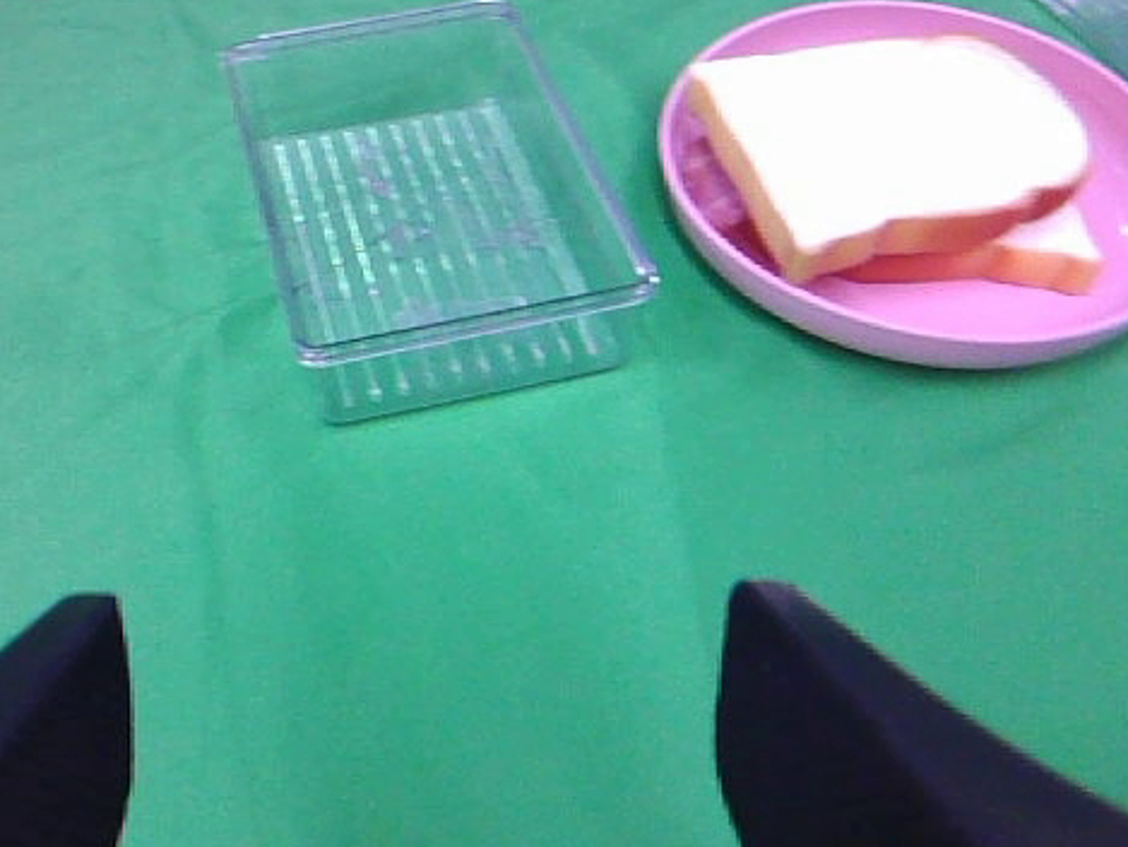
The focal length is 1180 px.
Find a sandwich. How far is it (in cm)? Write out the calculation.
Position in the image: (891, 155)
Endpoints: (729, 177), (1071, 108)
Apparent size = √((1071 − 729)² + (177 − 108)²) = 349 px
Actual size ≈ 13.8 cm
Depth = focal length × actual size ÷ apparent size = 1180 × 13.8 ÷ 349 = 46.7 cm
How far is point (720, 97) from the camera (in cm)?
48.6
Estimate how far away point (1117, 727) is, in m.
0.363
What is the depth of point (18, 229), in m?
0.519
